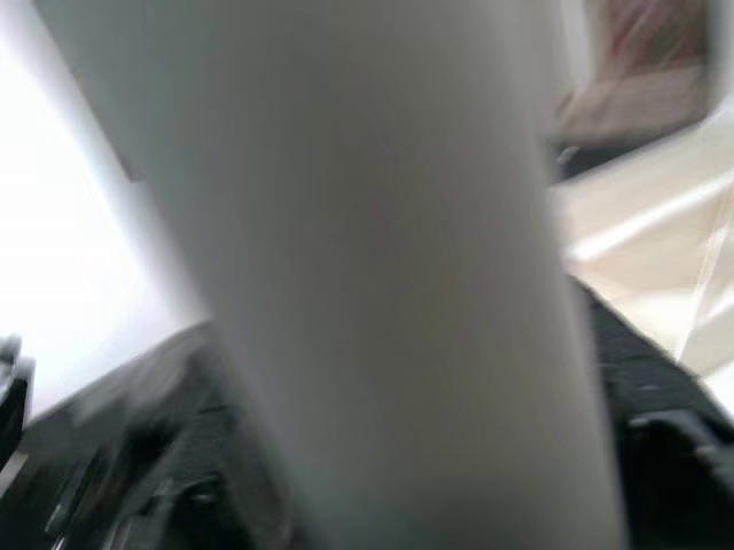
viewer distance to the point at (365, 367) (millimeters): 54
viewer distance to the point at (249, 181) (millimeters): 48
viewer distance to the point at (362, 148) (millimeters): 46
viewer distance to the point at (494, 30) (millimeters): 47
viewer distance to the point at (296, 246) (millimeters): 49
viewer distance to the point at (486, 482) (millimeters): 61
